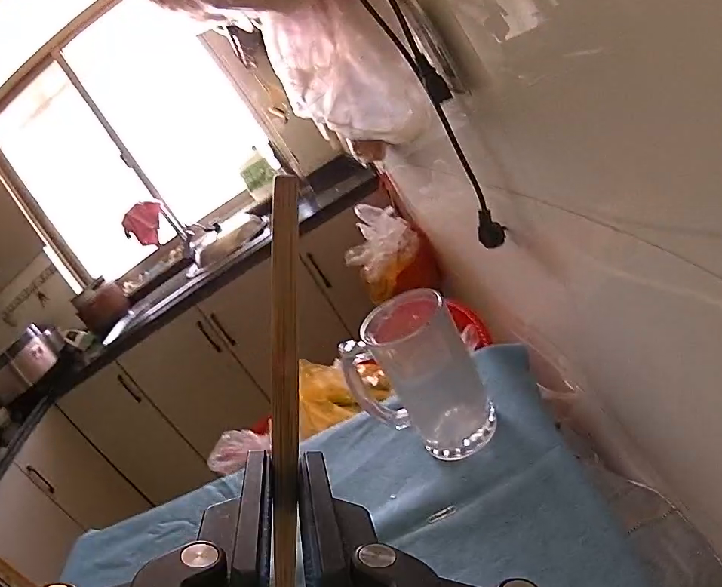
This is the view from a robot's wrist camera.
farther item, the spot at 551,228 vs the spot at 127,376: spot at 127,376
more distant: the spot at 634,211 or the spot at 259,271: spot at 259,271
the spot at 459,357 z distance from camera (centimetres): 40
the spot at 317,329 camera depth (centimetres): 150
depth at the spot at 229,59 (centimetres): 165
